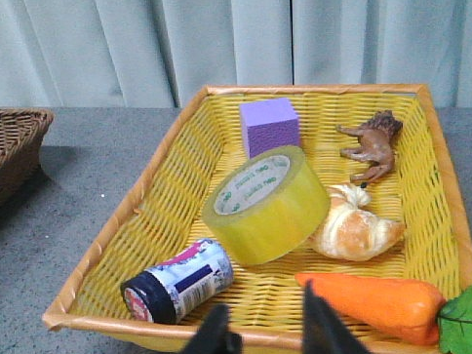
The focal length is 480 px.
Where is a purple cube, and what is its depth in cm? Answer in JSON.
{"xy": [270, 126], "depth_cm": 53.7}
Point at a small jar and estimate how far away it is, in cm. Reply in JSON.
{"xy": [177, 281], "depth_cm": 36.9}
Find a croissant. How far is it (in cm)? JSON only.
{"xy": [356, 232], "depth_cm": 41.4}
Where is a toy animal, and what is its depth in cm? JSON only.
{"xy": [372, 145], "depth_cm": 54.1}
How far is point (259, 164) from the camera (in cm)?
46.9
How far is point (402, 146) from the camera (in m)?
0.563
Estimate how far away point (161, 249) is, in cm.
45.6
